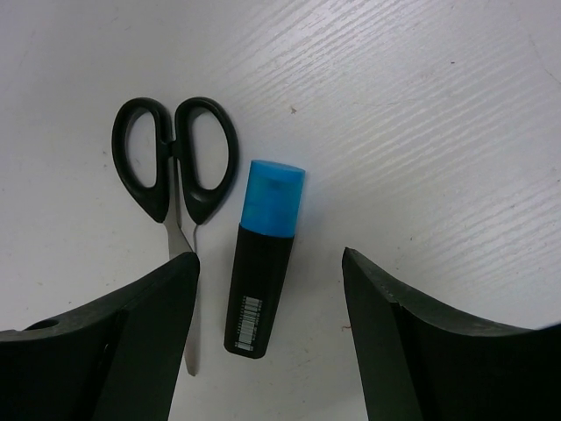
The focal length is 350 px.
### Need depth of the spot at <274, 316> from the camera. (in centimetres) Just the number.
18.3

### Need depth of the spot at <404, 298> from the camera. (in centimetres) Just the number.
8.9

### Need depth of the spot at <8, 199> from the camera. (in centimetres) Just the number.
19.5

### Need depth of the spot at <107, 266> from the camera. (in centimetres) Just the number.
19.7

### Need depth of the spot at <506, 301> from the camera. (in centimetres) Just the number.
17.1

